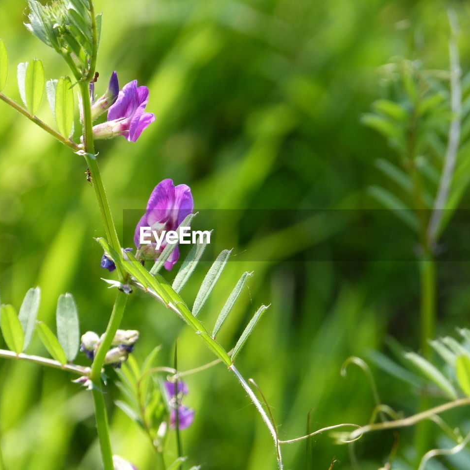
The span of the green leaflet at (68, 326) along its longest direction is 0.7 in.
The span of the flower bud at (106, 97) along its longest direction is 0.5 in.
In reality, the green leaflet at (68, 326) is 0.2 in wide.
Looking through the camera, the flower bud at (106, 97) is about 8.4 in away.
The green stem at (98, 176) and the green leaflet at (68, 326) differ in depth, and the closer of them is the green stem.
